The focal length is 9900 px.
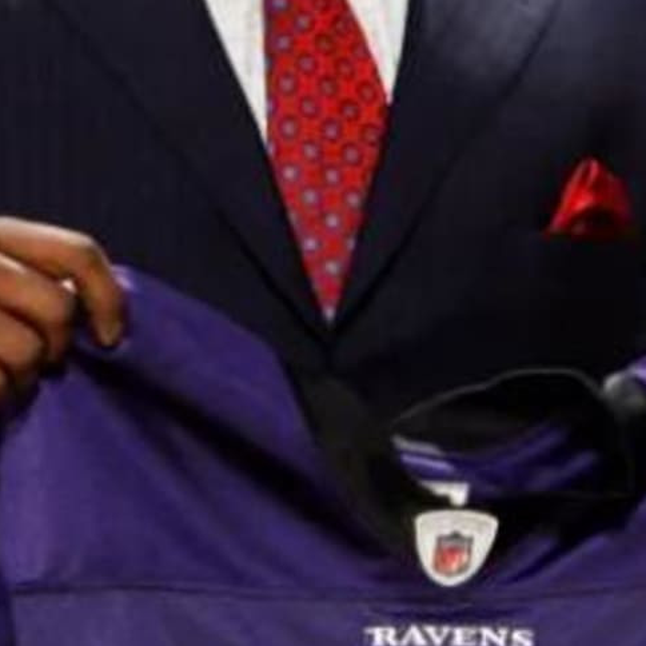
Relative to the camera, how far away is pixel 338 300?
6.15m

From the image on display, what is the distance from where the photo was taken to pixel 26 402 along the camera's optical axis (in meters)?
5.73

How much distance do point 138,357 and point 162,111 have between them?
438mm

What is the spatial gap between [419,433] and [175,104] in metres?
0.31

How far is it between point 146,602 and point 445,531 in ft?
0.66

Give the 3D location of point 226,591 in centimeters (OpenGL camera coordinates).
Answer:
(-6, -16, -580)

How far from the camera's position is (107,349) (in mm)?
5717

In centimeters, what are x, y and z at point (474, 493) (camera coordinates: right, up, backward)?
(9, -10, -587)

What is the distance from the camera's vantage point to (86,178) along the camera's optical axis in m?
6.13

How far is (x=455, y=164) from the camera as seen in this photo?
246 inches

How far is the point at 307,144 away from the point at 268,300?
0.16 metres

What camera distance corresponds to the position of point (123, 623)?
227 inches

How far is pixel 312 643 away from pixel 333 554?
2.3 inches

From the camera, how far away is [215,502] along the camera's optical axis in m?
5.82

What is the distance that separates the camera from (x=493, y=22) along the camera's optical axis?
6368 millimetres

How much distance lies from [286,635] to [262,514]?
0.07m

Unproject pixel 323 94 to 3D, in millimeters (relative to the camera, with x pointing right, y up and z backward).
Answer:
(0, 145, -6252)

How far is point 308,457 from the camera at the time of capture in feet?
19.0
